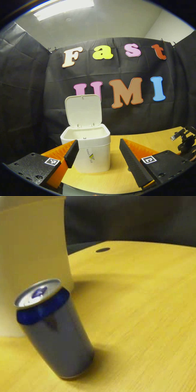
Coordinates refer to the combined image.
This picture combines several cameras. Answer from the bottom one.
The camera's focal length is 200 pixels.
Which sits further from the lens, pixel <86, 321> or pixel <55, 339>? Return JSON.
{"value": "pixel <86, 321>"}
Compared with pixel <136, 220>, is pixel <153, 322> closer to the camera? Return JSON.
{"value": true}
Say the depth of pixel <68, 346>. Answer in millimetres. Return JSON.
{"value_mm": 197}
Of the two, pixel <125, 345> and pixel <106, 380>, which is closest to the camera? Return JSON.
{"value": "pixel <106, 380>"}
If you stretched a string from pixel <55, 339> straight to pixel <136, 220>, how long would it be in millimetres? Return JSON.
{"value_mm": 728}
